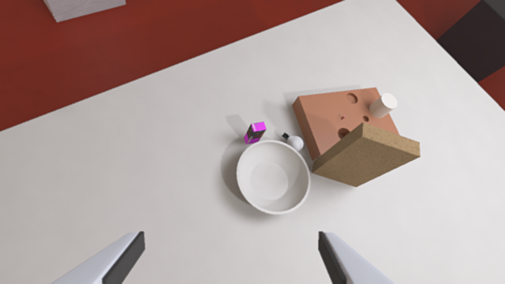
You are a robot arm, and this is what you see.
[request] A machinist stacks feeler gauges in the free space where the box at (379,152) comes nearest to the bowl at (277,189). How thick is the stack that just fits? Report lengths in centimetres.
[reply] ~2 cm
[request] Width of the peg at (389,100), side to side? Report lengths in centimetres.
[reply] ~3 cm
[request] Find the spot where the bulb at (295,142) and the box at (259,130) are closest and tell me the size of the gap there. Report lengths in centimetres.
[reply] ~4 cm
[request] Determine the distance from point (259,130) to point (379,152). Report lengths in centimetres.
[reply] ~18 cm
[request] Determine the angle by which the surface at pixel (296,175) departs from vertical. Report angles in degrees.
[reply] ~51°
